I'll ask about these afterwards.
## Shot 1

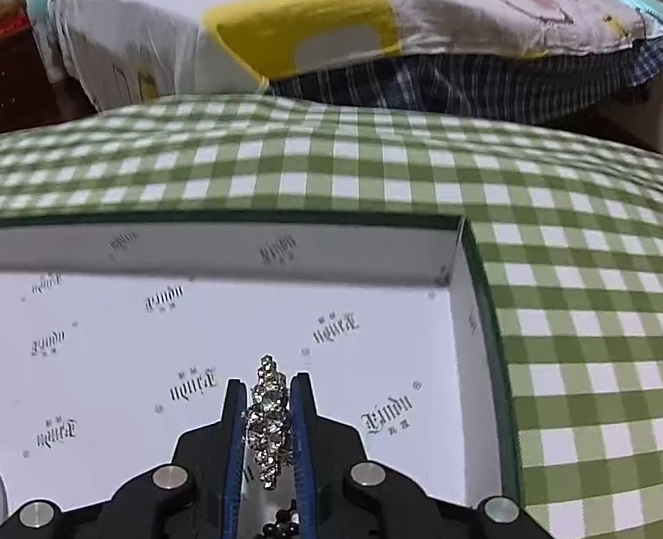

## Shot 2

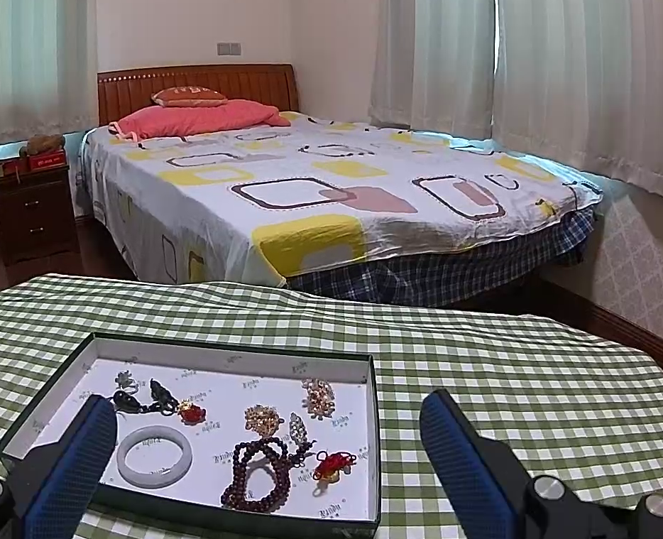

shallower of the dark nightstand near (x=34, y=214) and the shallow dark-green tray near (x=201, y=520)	shallow dark-green tray
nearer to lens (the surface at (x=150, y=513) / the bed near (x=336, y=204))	surface at (x=150, y=513)
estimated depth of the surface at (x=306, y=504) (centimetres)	31.5
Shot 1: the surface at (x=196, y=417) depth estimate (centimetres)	14.4
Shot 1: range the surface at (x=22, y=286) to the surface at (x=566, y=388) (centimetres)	26.4
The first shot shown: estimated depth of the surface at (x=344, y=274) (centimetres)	18.7
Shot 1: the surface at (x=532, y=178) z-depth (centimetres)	24.1
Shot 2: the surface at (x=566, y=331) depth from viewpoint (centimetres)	62.0
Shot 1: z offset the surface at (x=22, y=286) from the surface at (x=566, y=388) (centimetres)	3.8
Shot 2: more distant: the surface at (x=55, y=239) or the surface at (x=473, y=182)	surface at (x=55, y=239)
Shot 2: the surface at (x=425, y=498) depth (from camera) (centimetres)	32.6
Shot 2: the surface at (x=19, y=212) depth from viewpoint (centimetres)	178.9
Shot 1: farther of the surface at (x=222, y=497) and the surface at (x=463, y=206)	surface at (x=463, y=206)
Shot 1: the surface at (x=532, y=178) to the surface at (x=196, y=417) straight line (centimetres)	22.4
